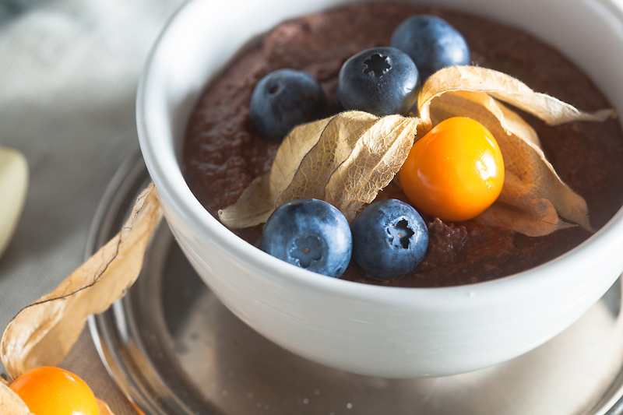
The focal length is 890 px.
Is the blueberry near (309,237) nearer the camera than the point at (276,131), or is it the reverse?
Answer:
the blueberry near (309,237)
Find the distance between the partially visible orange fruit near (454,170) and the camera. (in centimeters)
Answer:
15.0 centimeters
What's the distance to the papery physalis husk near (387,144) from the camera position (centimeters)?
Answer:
15.1 centimeters
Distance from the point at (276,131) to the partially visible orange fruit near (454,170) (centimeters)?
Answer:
3.8 centimeters
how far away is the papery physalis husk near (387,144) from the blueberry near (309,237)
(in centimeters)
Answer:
2.3 centimeters
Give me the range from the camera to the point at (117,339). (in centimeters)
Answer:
17.4 centimeters
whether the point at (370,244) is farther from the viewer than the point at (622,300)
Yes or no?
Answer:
no
